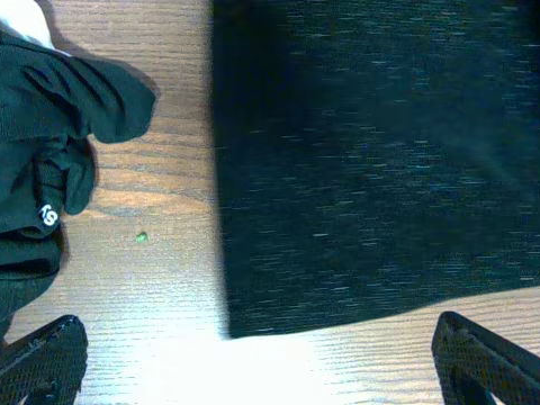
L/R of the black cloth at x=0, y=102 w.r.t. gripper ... left
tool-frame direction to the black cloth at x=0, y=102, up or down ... up
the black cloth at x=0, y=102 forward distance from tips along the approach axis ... 0.146 meters
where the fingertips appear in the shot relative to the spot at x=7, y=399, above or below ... above
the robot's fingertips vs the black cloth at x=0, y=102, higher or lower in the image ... lower
